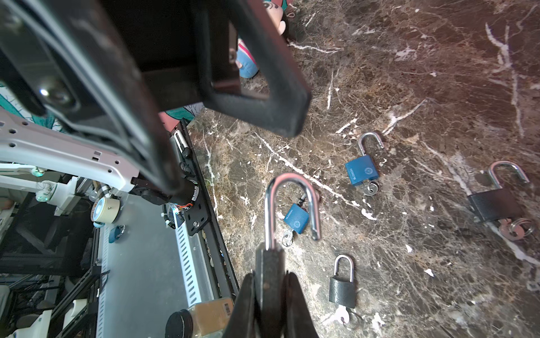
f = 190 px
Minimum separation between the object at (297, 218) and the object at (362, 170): 8 cm
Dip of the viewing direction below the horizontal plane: 51°
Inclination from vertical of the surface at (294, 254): 90°
